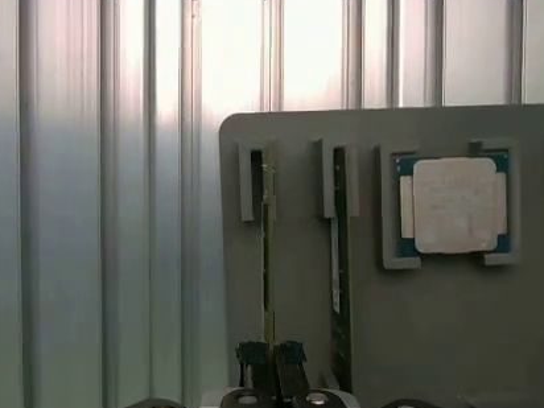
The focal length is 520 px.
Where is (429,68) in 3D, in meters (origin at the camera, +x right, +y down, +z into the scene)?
(0.077, -0.067, 0.259)

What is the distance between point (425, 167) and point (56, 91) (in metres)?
0.179

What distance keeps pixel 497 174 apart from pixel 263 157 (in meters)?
0.108

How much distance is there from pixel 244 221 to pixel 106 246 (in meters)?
0.074

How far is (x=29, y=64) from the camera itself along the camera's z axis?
9.80 inches

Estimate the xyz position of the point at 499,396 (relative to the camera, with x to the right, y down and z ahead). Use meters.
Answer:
(0.110, 0.093, 0.256)

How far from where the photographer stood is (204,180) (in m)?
0.252

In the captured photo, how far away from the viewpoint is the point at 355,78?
0.842 ft

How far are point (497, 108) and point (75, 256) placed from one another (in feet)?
0.706

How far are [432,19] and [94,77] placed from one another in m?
0.169

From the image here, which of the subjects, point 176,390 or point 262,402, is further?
point 176,390

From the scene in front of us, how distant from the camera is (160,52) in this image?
9.86 inches

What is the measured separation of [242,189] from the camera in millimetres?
229

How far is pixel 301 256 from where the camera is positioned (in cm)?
24.6

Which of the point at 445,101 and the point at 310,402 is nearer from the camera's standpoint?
the point at 310,402

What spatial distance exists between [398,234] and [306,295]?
51 millimetres

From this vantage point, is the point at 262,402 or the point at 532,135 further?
the point at 532,135

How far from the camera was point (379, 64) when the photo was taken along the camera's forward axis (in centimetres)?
25.6

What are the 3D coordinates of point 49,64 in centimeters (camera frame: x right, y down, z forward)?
(-10.9, -6.9, 24.8)

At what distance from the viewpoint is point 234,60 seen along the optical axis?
0.828 ft

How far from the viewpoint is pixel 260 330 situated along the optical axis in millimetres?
244
